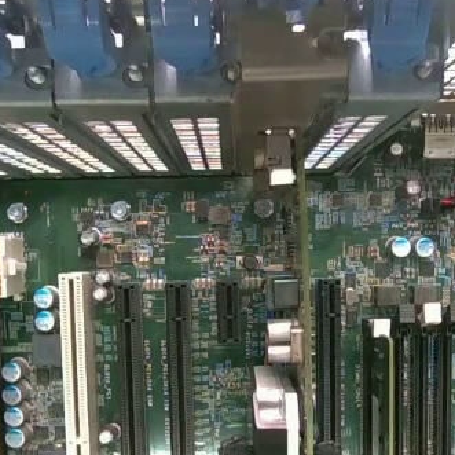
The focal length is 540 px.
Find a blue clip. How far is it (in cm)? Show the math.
Location: (76, 25)
Opposite edges: (44, 38), (108, 23)
Span in pixels = sqrt((108 - 44)**2 + (38 - 23)**2) = 66 px
Actual span ~ 1.2 cm
Distance = focal length * actual span / span in pixels = 540 * 1.2 / 66 = 9.8 cm
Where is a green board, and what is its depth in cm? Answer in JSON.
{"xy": [200, 243], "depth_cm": 22.3}
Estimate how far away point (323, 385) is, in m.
0.23
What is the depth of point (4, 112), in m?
0.12
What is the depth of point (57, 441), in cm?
22.4
